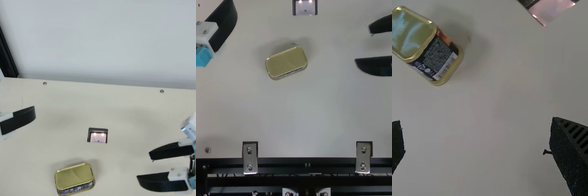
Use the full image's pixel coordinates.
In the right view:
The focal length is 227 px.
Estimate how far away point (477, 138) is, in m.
0.219
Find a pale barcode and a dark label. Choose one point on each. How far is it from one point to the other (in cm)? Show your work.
Pale barcode: at (445, 68), depth ~ 25.4 cm
Dark label: at (430, 58), depth ~ 23.4 cm
Gap across the image ~ 1.2 cm
Depth gap = 25.4 - 23.4 = 2.0 cm
Total distance = sqrt(gap across the image**2 + depth gap**2) = sqrt(1.2**2 + 2.0**2) = 2.3 cm
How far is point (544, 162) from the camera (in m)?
0.183
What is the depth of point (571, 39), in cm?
20.6
